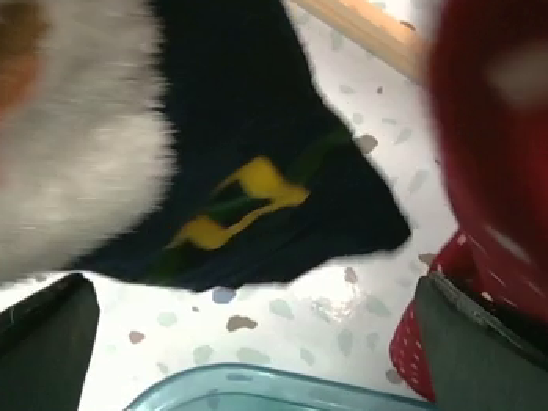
[request] camera to the surface at (175, 352) distance pls
In cm, please.
[reply] 39.3 centimeters
[request] Quick one: depth of the surface at (187, 391), in cm?
[reply] 29.9 centimeters
[request] How far off is the surface at (380, 130) from whoever took this picture, in cm?
[reply] 41.6 centimeters
